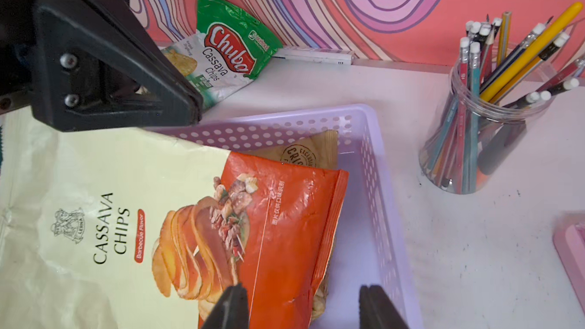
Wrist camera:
Q1. Is the target, the cream-orange Cassava Chips bag at x=137, y=219, left or right of where the fingers are?
a. left
b. right
A1. a. left

Q2. gripper pushed 300 millimeters where it points... still short of the cream-orange Cassava Chips bag at x=137, y=219?
a. Yes
b. No
A2. b. No

